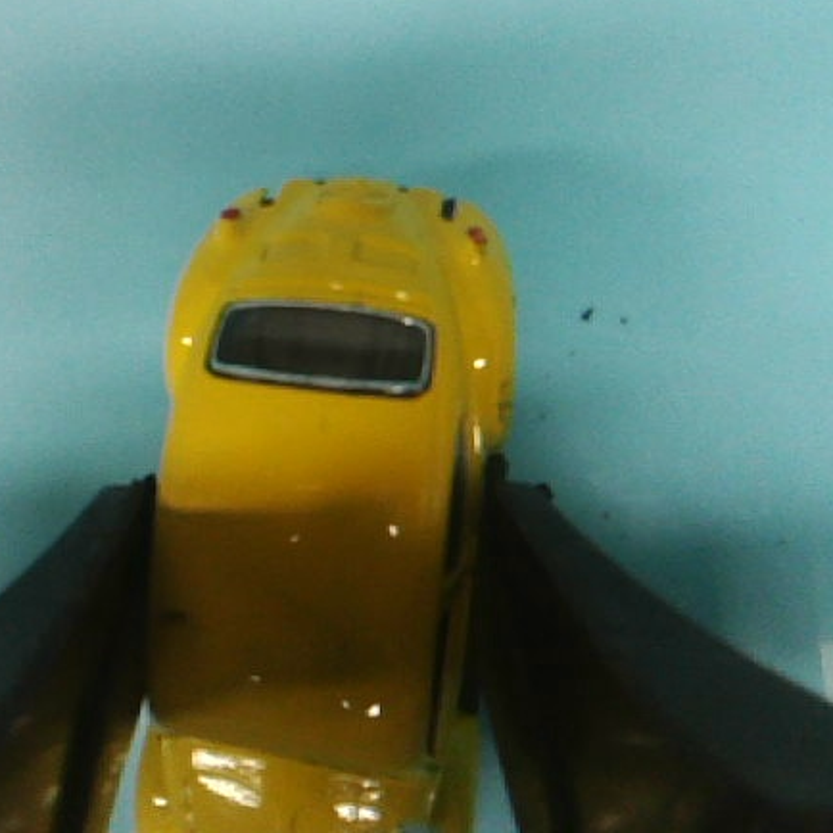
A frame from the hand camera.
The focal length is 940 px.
**The yellow beetle width? Reply in plain English.**
That'd be about 0.038m.

**What's the range from the camera to the yellow beetle? Reply in plain English.**
Around 0.108m.

**Estimate the physical length of the yellow beetle from the picture. Reply in plain English.**
close to 0.071m

